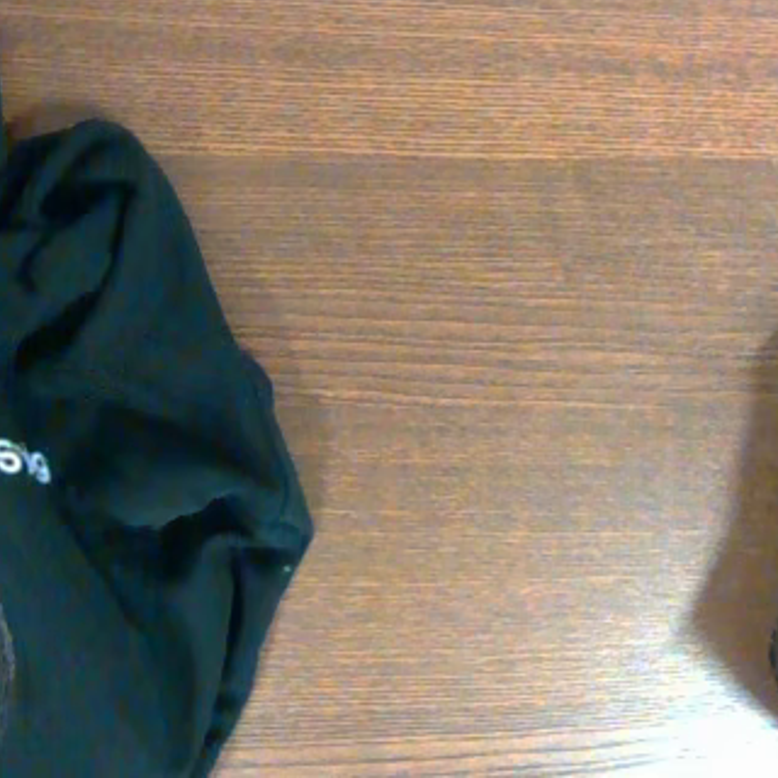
### am i left of the cloth seen at 15,436
Reply YES or NO.
NO

### Along the gripper's forward direction, how far do the fingertips have left to the cloth seen at 15,436? In centimeters, please. Tell me briefly.
15.5 cm ahead.

